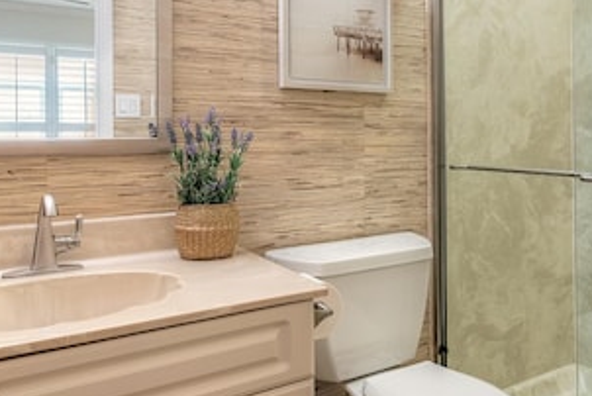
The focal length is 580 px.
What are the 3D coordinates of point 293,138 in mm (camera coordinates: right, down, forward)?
(0, -180, 1704)

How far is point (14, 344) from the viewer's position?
37.1 inches

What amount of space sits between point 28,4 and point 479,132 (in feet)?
4.49

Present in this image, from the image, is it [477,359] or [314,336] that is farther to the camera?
[477,359]

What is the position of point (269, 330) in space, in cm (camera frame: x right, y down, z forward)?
(-4, 24, 114)

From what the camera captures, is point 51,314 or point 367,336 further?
point 367,336

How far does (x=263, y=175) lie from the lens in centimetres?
167

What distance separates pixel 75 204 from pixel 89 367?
56 centimetres

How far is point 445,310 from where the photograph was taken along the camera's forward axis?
79.8 inches

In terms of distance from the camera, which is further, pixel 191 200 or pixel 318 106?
pixel 318 106

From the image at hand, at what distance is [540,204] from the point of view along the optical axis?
1.92 metres

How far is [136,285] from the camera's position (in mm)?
1370

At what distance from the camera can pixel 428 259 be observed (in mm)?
1664

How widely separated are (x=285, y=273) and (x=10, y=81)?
29.6 inches

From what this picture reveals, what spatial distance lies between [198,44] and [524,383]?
5.18 ft

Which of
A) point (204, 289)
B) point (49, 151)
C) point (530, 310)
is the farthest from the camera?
point (530, 310)

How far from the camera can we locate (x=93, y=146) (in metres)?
1.46

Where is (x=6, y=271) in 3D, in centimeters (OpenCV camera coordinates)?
(-61, 15, 139)

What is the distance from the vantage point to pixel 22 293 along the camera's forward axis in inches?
51.6

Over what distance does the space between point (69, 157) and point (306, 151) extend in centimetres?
62

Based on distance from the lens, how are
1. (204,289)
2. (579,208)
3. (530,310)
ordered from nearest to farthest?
1. (204,289)
2. (579,208)
3. (530,310)

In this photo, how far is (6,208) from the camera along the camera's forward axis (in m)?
1.41

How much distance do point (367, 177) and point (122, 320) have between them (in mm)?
996
